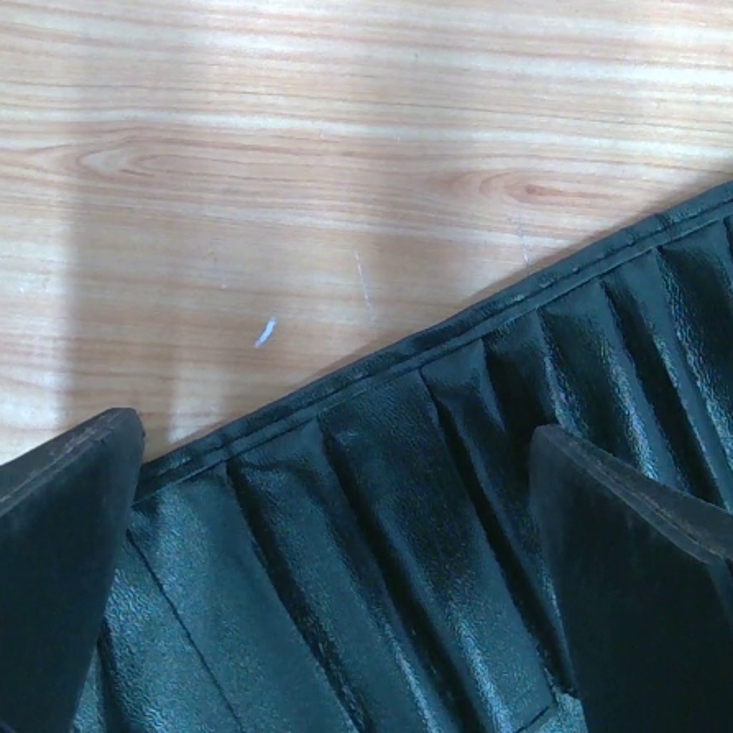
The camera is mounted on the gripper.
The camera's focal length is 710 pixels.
> Find the left/right offset of the case at (679, 439) relative to the tips of the gripper. Measure in inches. Use signs: + is right.
2.9
